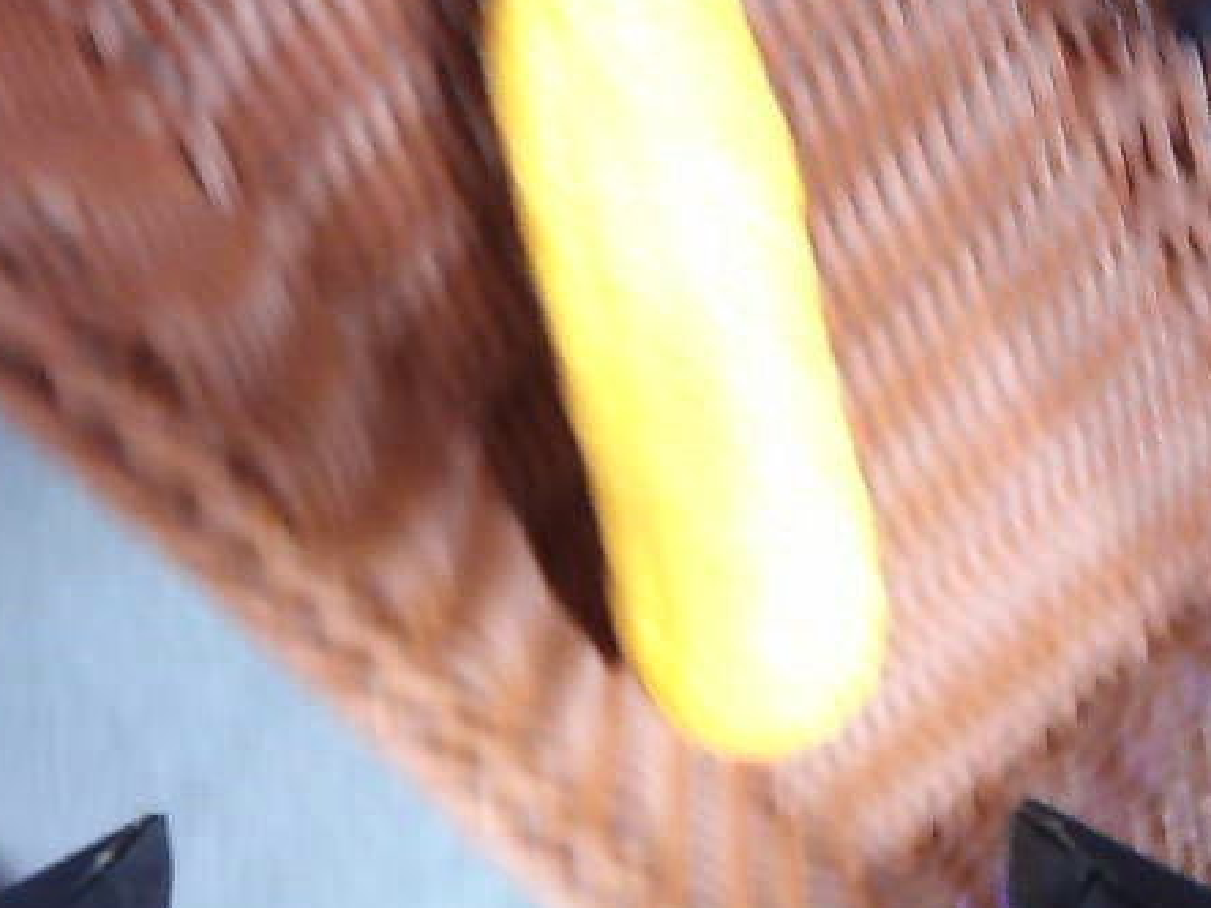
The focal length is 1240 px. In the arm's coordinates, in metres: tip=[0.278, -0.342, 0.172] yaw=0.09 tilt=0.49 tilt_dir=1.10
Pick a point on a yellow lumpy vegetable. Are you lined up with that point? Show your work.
Yellow lumpy vegetable: at (642, 126)
Going straight down, the gripper lands at: (404, 751)
Offset right in the image ≈ 0.027 m
Offset up in the image ≈ 0.110 m
Image right, in the arm's axes = (cos(yaw), sin(yaw)) = (cos(0.09), sin(0.09)) = (0.996, 0.090)
Image up, in the arm's axes = (-sin(yaw), cos(yaw)) = (-0.090, 0.996)
Move = offset right × image right + offset up × image up = 0.027 × (0.996, 0.090) + 0.110 × (-0.090, 0.996) = (0.017, 0.112) m
Target = tip + move = (0.278, -0.342) + (0.017, 0.112) = (0.295, -0.230) m
Length of the move = √(0.017² + 0.112²) = 0.113 m
Lined up (within 0.02 m)? 0.113 ≥ 0.02, so no
